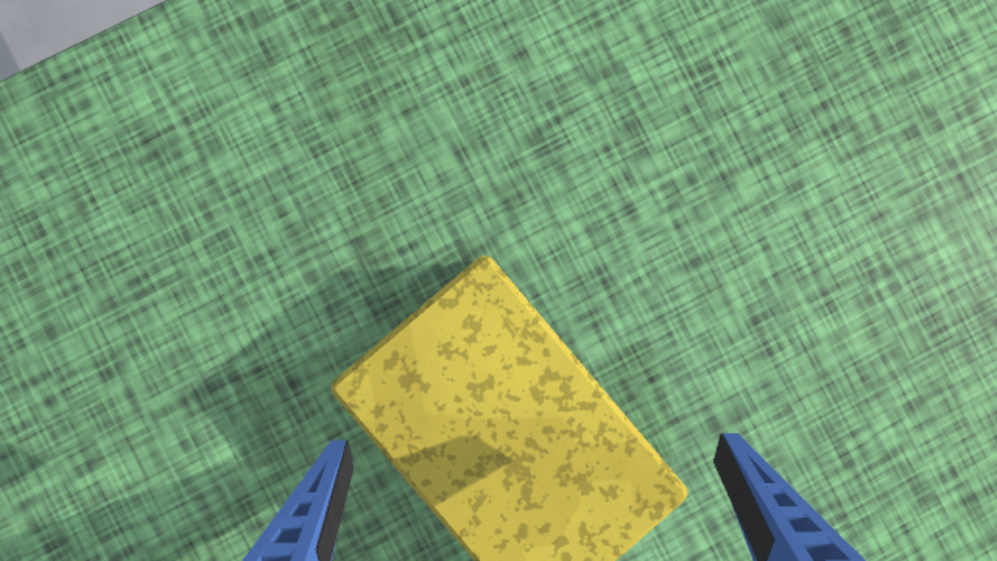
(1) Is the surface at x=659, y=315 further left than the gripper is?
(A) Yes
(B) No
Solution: B
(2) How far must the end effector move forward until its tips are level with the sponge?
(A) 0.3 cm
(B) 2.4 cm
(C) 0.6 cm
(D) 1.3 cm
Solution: B
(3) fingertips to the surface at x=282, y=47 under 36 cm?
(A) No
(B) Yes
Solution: B
